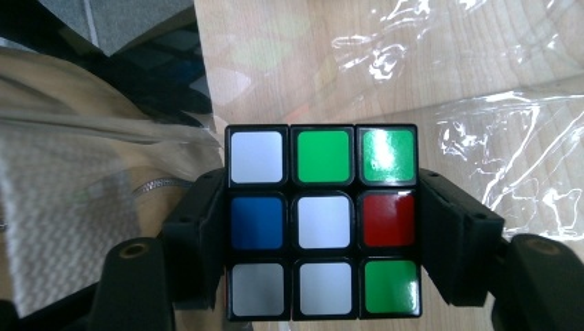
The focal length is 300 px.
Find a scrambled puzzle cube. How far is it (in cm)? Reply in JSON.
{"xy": [322, 221], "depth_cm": 8.8}
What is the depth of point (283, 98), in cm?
21.9
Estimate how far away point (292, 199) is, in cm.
8.9
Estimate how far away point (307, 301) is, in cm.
8.7
